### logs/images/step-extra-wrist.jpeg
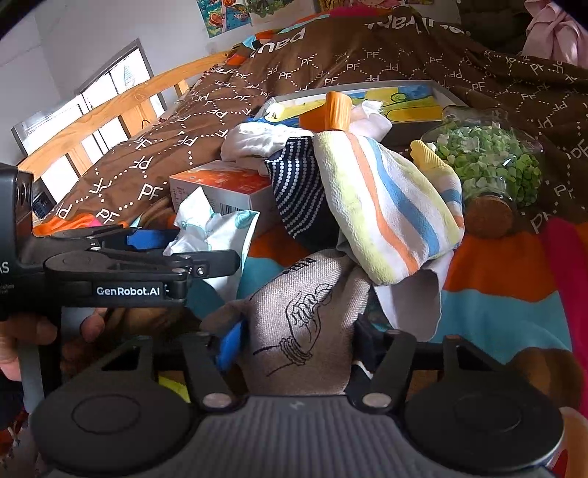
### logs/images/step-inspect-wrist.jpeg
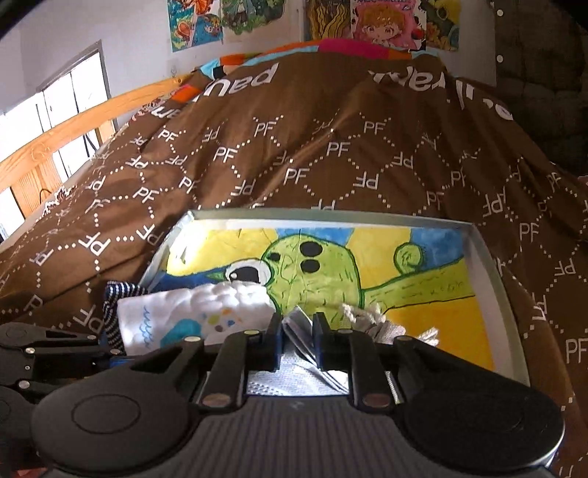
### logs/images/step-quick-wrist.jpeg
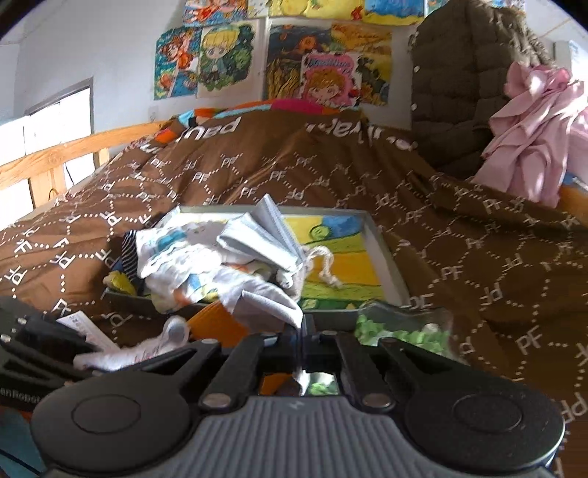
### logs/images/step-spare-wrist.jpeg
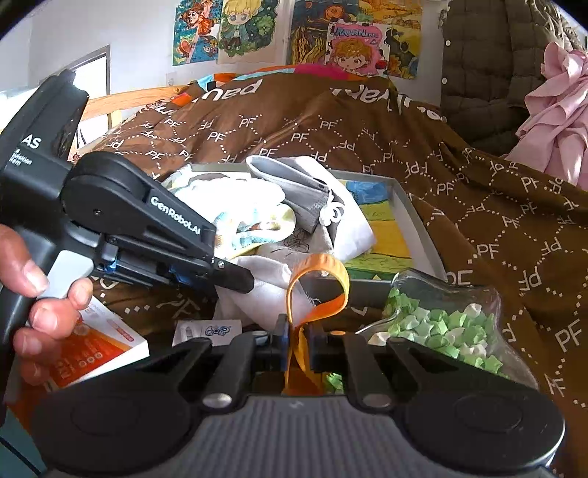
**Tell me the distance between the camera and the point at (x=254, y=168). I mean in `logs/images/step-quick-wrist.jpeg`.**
About 59.4 cm.

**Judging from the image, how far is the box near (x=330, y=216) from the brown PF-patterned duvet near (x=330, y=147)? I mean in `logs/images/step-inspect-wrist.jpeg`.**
The distance is about 13.3 cm.

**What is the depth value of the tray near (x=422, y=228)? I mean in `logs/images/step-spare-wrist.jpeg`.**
The camera is 29.8 cm from the tray near (x=422, y=228).

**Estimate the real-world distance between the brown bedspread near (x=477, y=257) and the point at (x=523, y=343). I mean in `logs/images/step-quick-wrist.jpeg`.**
Approximately 15.8 cm.

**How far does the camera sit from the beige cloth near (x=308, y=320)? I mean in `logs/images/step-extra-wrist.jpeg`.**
Estimated at 14.2 cm.

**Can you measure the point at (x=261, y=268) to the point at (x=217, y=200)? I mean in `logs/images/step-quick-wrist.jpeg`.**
Looks like 31.9 cm.

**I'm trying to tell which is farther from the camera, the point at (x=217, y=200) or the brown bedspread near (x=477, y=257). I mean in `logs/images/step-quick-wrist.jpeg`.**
The point at (x=217, y=200) is farther.

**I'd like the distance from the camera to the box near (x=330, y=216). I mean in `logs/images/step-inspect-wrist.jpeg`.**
Maybe 31.2 cm.

